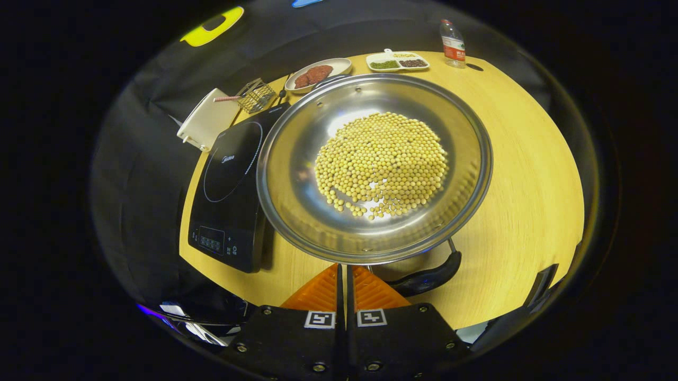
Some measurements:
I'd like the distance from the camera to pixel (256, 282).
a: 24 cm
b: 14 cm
a
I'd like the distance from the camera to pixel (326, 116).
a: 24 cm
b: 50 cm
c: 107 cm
a
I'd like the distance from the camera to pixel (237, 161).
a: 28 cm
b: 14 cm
a
